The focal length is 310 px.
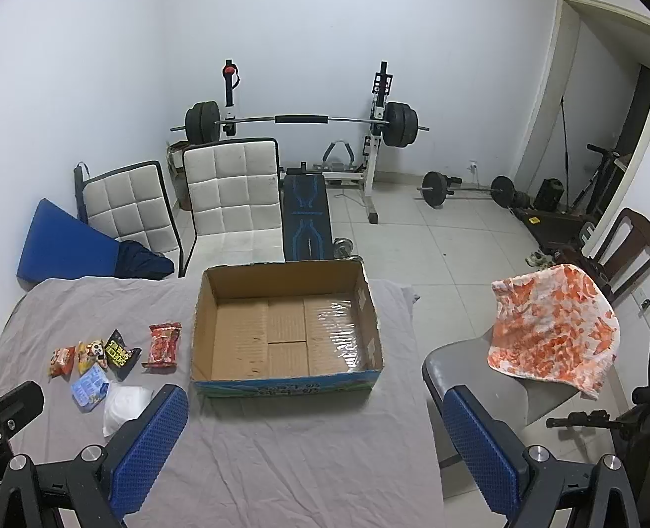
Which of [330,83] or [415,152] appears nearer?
[330,83]

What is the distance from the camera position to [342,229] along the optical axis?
6.740 ft

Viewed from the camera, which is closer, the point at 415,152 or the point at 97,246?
the point at 97,246

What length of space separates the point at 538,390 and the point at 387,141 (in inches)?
67.03

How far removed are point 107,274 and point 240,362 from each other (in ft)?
2.659

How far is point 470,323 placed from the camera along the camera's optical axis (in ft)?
5.131

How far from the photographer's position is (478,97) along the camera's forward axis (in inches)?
77.27

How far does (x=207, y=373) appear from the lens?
1.743 ft

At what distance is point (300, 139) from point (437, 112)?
3.546 feet

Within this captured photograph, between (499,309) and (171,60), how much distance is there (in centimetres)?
234.6

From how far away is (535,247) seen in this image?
216.9 centimetres

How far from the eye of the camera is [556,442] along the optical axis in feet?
3.422

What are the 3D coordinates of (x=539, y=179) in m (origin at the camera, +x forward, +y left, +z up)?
(2.461, -2.149, 0.921)

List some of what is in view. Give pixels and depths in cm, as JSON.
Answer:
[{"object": "orange-white cloth", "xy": [556, 330], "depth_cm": 76.0}, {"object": "barbell rack", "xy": [302, 120], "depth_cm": 180.8}]

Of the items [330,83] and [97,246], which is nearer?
[97,246]

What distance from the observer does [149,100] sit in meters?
1.461

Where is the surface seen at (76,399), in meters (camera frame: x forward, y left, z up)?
(0.441, 0.527, -0.268)

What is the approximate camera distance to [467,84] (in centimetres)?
188.6
